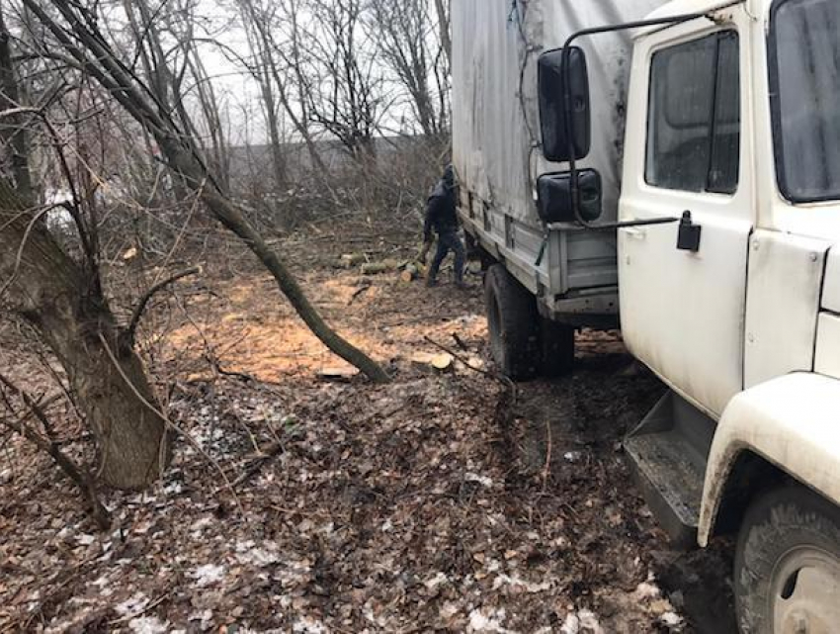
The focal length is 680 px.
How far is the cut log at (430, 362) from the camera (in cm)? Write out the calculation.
Opposite edges: (410, 360), (454, 361)
Real span ≈ 39.7 cm
Apparent span = √((454 − 410)² + (361 − 360)²) = 44 px
Distance = focal length × real span / apparent span = 680 × 39.7 / 44 = 613.5 cm
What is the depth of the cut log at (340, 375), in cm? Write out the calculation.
Opposite edges: (316, 373), (357, 375)
Real span ≈ 35.7 cm
Apparent span = √((357 − 316)² + (375 − 373)²) = 41 px
Distance = focal length × real span / apparent span = 680 × 35.7 / 41 = 592.1 cm
